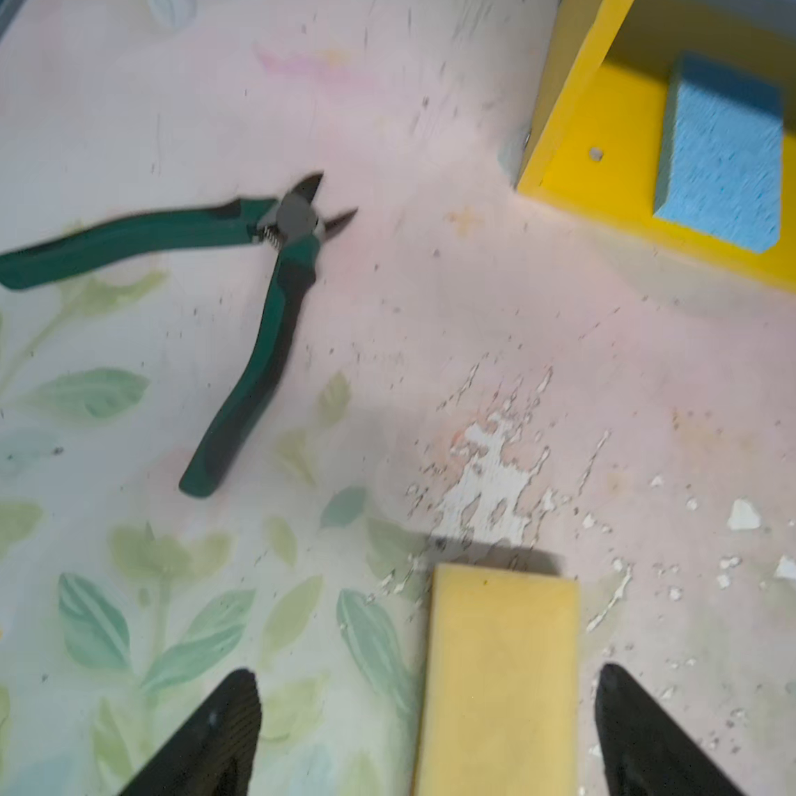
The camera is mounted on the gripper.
**Question:** Suppose a hand presses on the camera-view right side of the light blue sponge near (x=721, y=164) and shoves it sideways; will the light blue sponge near (x=721, y=164) go toward the gripper or away from the gripper?
**Answer:** toward the gripper

**Question:** Someone behind the camera is looking at the pale yellow sponge near (x=498, y=713). Which way should they turn their head to see the light blue sponge near (x=721, y=164), right or left?
**Answer:** right

